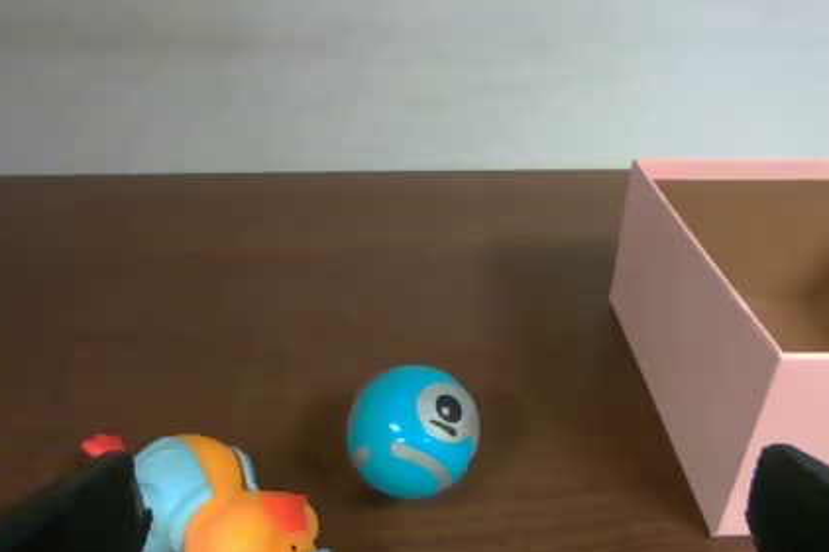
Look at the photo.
1. How far are you from the blue ball? Measure from the fingertips.
(A) 31 mm
(B) 96 mm
(C) 54 mm
(D) 170 mm
(D)
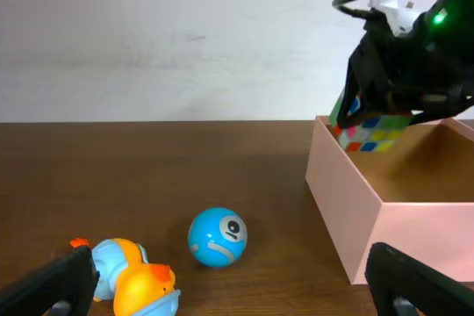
2. How far are you from the blue ball? Measure from the fingertips.
(A) 170 mm
(B) 77 mm
(A)
